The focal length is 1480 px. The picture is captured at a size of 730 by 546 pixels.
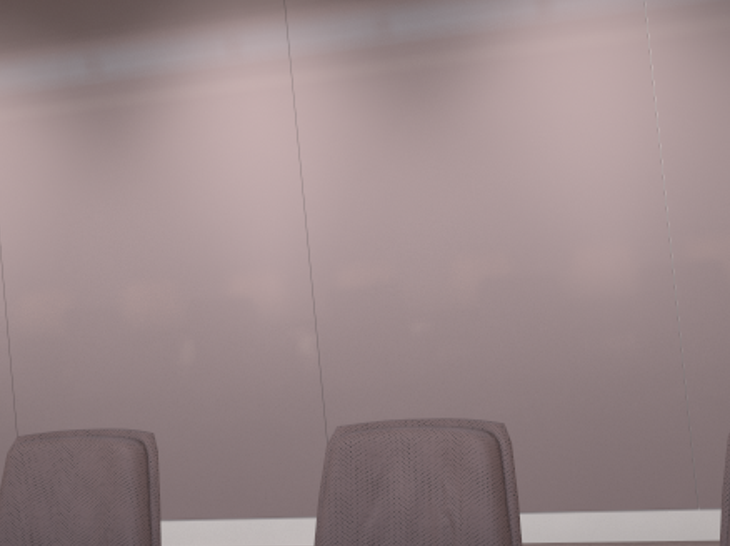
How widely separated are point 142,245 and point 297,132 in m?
0.91

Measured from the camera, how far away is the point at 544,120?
6107 millimetres

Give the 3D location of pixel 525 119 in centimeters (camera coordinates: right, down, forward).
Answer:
(67, -64, 613)

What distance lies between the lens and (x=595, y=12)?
6.00 meters

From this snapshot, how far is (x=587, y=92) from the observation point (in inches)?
238

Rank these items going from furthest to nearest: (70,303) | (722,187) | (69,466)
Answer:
(70,303) > (722,187) > (69,466)

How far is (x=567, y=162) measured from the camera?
6090 millimetres

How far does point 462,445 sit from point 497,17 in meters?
3.06

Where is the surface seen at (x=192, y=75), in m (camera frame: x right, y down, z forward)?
(-0.78, -0.89, 6.60)

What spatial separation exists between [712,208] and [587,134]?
1.91 feet

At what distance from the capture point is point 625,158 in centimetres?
601

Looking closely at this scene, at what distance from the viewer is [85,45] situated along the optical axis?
6.76 metres

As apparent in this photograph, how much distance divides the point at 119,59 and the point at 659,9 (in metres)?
2.45

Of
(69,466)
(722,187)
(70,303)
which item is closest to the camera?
(69,466)

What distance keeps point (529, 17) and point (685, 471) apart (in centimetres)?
195

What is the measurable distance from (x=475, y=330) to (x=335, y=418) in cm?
75

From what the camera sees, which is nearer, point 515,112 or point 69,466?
point 69,466

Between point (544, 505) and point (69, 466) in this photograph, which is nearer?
point (69, 466)

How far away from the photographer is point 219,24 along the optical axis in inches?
257

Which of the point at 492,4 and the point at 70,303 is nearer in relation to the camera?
the point at 492,4

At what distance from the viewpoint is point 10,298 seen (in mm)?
6989

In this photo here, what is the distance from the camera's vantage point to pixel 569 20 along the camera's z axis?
604 cm

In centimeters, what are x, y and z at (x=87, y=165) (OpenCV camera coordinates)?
(-128, -50, 680)
